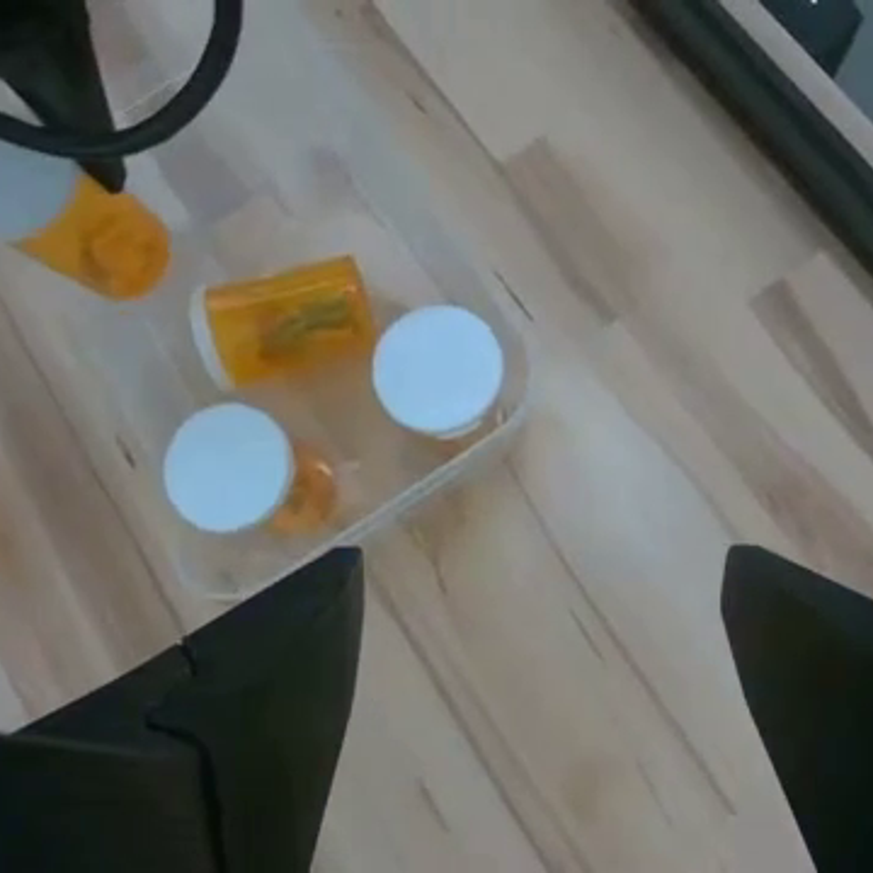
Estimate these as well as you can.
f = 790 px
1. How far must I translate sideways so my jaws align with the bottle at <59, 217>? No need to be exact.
Left: 14 cm.
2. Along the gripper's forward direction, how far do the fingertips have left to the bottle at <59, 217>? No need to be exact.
17 cm.
